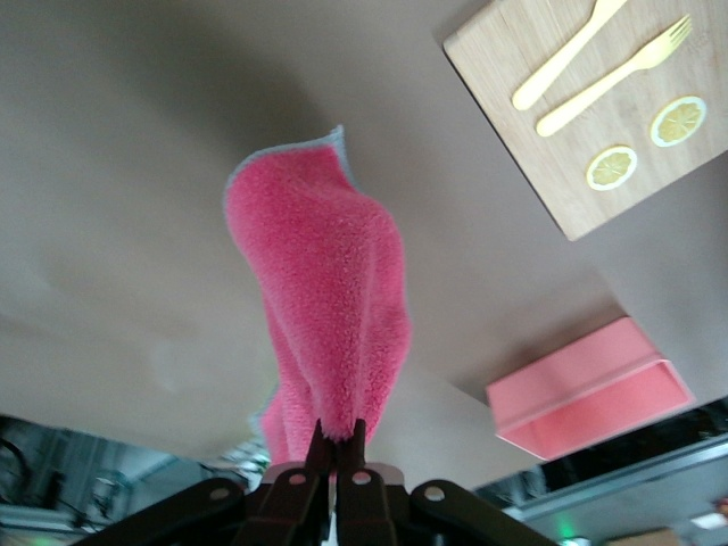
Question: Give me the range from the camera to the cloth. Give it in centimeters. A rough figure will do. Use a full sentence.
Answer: From the viewpoint of this photo, the cloth is 16 cm away.

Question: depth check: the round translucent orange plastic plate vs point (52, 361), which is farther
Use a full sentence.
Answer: The camera can't see the round translucent orange plastic plate from here.

